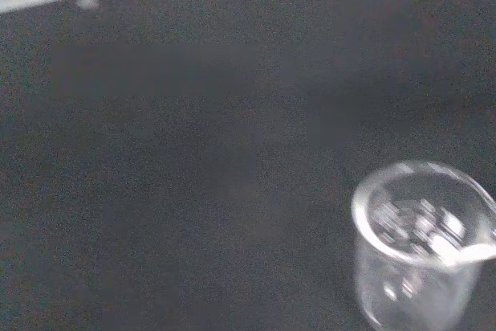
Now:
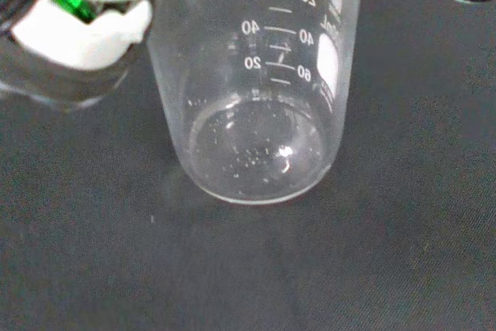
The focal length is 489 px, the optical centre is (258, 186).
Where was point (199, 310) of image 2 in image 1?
out of view
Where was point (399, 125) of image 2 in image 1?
out of view
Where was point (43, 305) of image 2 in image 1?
out of view
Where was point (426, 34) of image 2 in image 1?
out of view
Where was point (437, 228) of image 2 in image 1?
out of view
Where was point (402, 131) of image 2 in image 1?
out of view
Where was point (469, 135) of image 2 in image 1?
out of view
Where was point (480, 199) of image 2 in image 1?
out of view
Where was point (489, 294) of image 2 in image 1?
out of view
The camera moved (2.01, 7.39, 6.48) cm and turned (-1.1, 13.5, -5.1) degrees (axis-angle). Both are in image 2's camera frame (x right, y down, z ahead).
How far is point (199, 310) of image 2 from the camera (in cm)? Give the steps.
Same point in image 1: out of view, so can't triangulate
Estimated depth ≈ 15.9 cm
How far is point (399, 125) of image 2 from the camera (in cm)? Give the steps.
Same point in image 1: out of view, so can't triangulate
Estimated depth ≈ 22.6 cm
